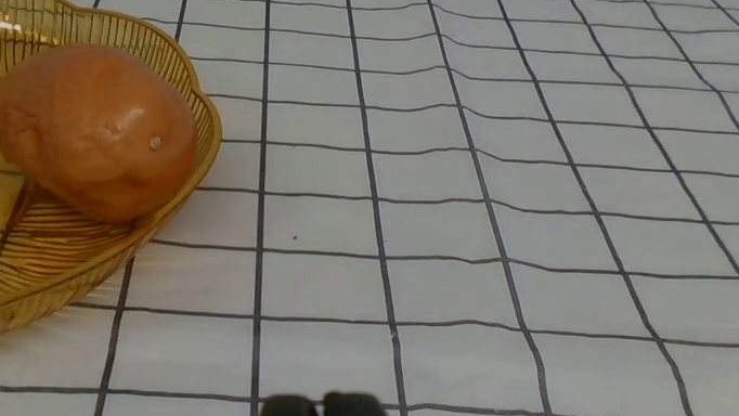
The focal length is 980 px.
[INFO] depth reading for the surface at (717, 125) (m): 0.511
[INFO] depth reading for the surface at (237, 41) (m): 0.523
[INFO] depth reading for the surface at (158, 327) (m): 0.331
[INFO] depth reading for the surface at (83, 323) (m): 0.328
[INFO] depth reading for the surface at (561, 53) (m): 0.560
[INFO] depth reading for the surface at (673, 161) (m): 0.473
